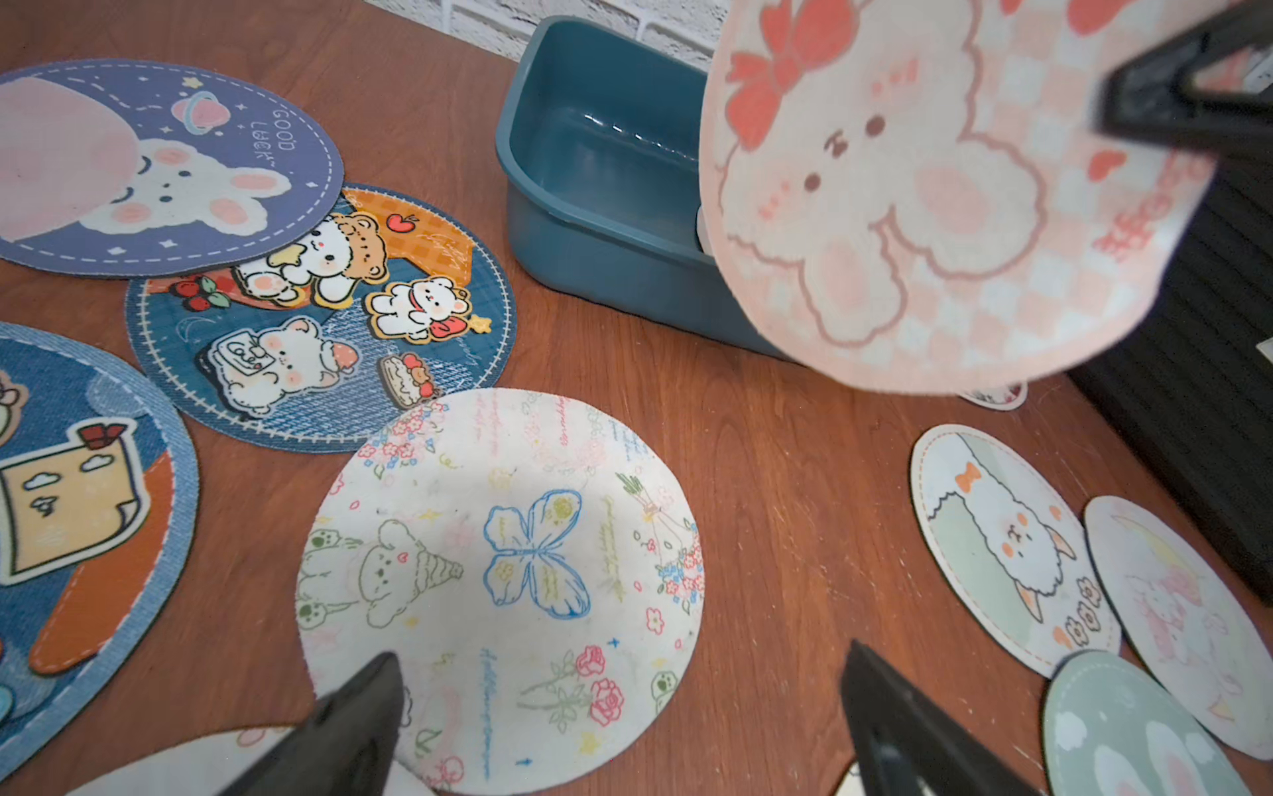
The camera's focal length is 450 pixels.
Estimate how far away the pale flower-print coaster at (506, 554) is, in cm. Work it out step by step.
Real span ≈ 17.3 cm
Edges: (352, 458), (657, 715)
Span in the image = √((657 - 352)² + (715 - 458)²) = 399 px
Distance from the camera = focal length · real span / span in the image = 450 · 17.3 / 399 = 19.5 cm
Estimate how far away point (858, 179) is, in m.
0.155
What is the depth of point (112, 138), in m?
0.245
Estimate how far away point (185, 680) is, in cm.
15.3
